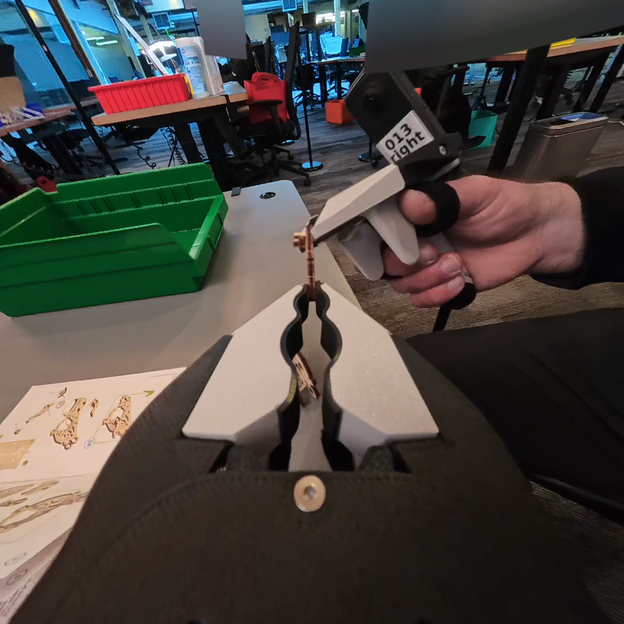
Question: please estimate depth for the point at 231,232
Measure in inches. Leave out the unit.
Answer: 18.1

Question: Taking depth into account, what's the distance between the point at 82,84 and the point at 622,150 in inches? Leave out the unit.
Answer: 304.8

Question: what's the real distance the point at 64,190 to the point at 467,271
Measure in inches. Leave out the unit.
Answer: 23.3

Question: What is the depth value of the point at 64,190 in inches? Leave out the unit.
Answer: 16.7

